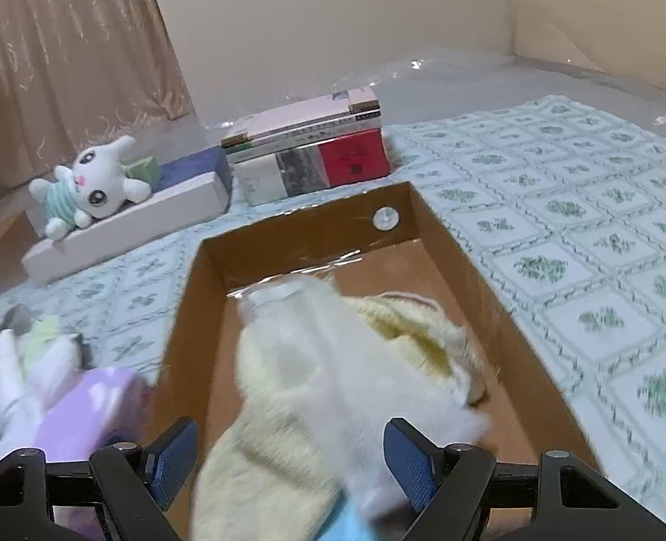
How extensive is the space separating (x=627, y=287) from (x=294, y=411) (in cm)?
30.6

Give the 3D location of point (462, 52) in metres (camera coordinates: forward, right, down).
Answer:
(1.469, 0.493, -0.821)

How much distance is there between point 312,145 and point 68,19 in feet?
6.437

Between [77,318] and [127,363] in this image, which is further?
[77,318]

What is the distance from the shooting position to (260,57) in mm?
1345

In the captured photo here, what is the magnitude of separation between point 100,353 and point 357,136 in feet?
1.434

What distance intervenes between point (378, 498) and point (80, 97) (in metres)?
2.331

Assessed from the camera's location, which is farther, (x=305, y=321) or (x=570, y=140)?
(x=570, y=140)

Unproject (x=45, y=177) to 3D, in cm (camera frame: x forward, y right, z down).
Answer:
(193.0, -147.8, -53.4)

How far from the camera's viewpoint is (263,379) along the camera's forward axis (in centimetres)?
24.8

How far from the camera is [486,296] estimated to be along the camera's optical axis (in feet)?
0.877

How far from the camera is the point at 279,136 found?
613mm

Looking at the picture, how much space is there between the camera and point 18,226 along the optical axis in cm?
71.1

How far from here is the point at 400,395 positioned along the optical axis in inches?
8.64

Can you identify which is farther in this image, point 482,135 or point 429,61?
point 429,61

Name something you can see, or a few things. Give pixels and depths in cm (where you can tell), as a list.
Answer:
- yellow towel [256, 479]: 23.3 cm
- blue face mask [343, 531]: 20.8 cm
- cardboard box [497, 333]: 26.0 cm
- white mesh pouch [340, 360]

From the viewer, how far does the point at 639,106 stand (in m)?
0.765

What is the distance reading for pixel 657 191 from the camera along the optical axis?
0.459 meters
